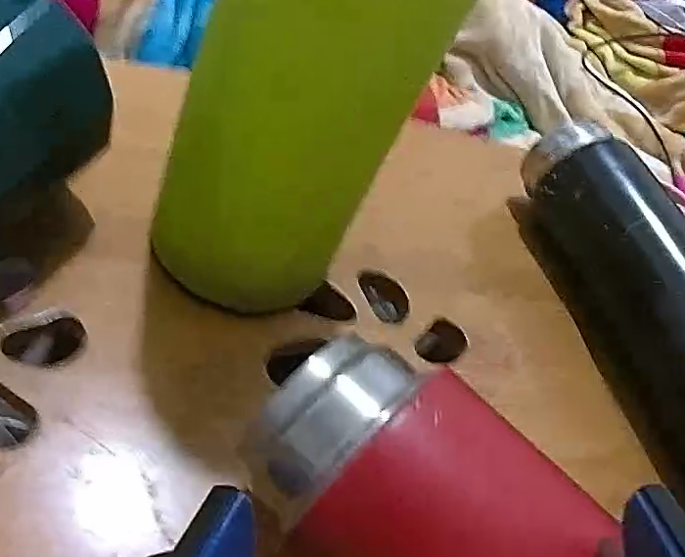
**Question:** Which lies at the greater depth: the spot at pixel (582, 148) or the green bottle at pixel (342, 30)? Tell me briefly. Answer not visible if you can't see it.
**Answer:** The spot at pixel (582, 148) is more distant.

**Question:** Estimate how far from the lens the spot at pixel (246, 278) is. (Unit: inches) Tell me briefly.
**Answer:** Close to 7.3 inches.

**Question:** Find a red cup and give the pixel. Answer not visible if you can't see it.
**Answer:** (470, 537)

